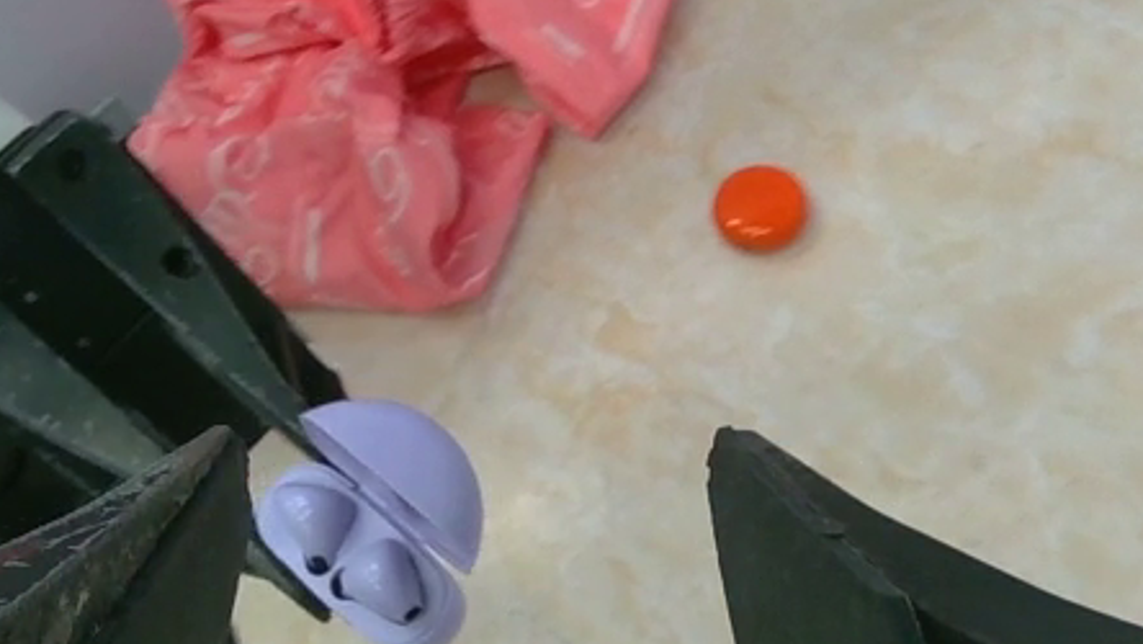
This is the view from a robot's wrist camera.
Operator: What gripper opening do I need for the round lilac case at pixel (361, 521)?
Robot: 4.2 cm
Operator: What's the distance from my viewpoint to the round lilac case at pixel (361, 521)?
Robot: 20.3 cm
